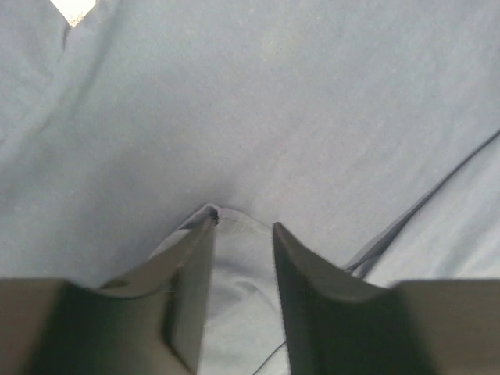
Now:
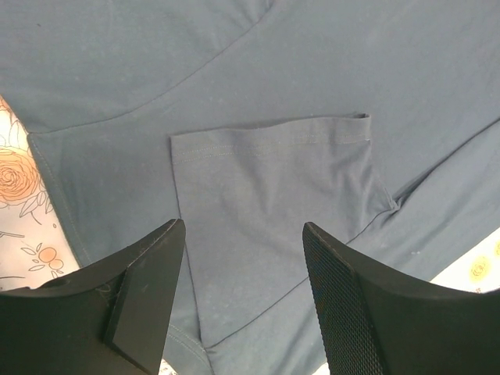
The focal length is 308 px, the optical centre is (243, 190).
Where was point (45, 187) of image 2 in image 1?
out of view
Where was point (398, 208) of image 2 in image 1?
hidden
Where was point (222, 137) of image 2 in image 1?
hidden
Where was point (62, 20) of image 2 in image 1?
out of view
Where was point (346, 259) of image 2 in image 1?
on the gripper
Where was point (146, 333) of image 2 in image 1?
on the gripper
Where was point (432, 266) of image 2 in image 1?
hidden
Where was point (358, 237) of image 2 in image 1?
hidden
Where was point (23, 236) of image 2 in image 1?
out of view
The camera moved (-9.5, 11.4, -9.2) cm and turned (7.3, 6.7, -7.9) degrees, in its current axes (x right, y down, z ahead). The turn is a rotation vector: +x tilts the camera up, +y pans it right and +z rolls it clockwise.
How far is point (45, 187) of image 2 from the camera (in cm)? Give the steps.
Same point in image 1: out of view, so can't triangulate
Depth by eye: about 22.9 cm
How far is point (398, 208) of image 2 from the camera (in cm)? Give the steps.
Same point in image 1: hidden, so can't triangulate
Depth by eye: about 32.9 cm
